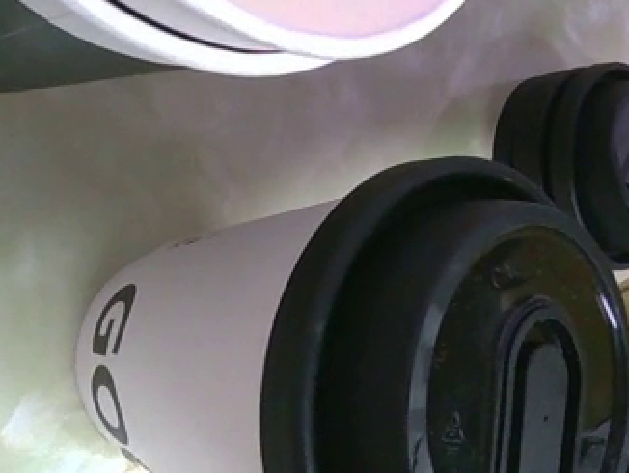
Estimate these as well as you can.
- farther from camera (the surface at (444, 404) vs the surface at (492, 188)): The surface at (492, 188)
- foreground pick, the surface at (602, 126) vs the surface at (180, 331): The surface at (180, 331)
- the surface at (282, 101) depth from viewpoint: 0.25 m
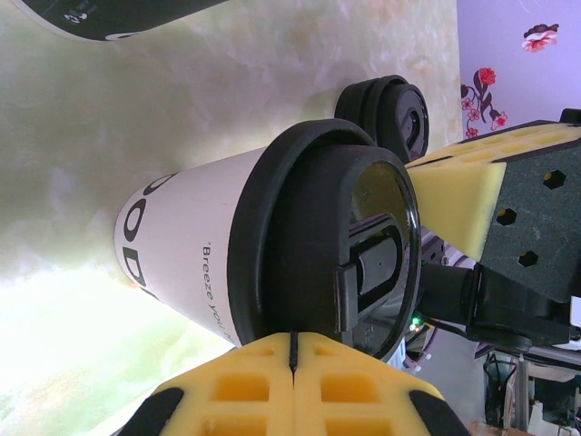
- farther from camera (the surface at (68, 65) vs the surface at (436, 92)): The surface at (436, 92)
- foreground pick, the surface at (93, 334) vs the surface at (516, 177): The surface at (516, 177)
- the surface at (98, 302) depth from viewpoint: 0.17 m
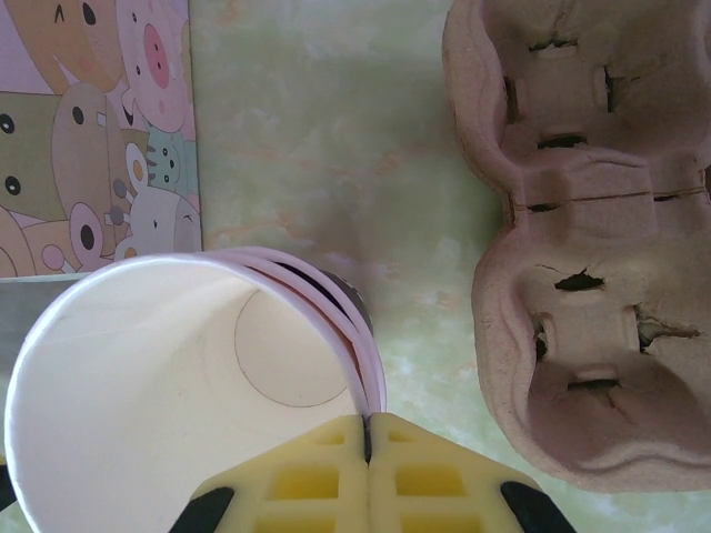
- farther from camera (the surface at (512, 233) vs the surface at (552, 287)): The surface at (552, 287)
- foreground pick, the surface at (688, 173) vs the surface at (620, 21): The surface at (688, 173)
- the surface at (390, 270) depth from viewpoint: 0.23 m
